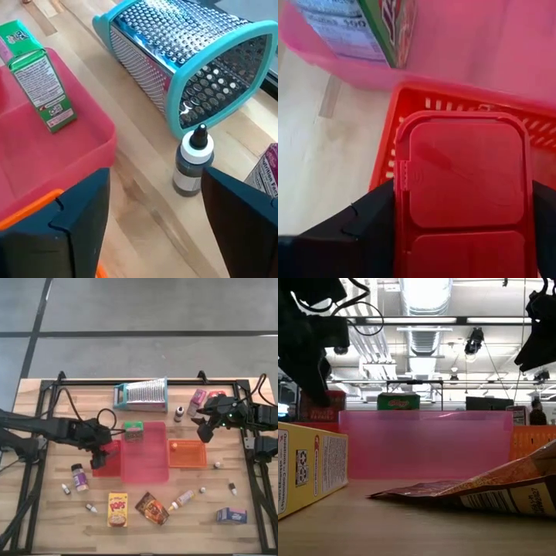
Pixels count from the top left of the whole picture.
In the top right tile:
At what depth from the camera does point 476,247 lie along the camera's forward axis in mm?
74

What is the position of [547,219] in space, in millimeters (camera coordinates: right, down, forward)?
(41, 25, 75)

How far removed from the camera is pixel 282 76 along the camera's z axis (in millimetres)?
218

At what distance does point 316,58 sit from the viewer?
0.515 feet

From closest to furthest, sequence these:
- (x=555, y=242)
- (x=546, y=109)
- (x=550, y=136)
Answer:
(x=555, y=242) < (x=546, y=109) < (x=550, y=136)

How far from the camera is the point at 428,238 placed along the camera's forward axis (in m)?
0.075

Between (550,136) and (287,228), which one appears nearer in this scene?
(550,136)

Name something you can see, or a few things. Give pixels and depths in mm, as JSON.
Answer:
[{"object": "red box", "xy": [463, 177], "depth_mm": 78}]

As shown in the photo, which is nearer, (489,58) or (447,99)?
(447,99)

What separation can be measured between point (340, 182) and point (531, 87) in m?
0.171

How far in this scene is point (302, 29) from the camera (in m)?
0.151

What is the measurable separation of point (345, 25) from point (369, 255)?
0.378 ft

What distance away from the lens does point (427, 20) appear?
0.703 ft

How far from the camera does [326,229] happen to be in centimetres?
6.3

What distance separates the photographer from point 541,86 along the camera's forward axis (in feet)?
0.647

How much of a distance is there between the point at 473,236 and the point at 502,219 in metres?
0.011

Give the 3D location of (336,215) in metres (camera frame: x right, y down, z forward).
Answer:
(-0.022, 0.021, 0.071)

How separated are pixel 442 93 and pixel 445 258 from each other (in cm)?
8.9
